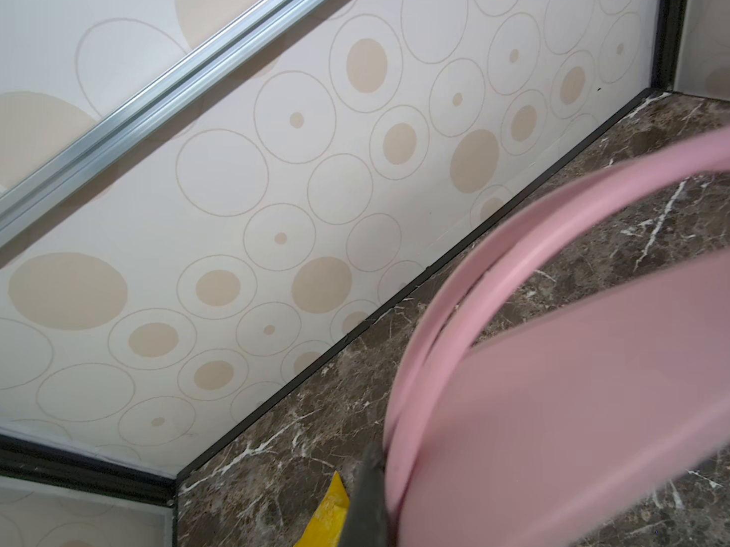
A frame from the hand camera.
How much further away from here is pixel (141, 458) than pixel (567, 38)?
Roughly 8.7 cm
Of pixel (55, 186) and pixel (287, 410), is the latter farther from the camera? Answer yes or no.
Yes
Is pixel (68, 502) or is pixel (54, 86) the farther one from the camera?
Pixel (68, 502)
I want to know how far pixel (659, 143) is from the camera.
Roughly 52.3 cm
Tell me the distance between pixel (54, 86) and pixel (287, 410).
Roughly 48.1 cm
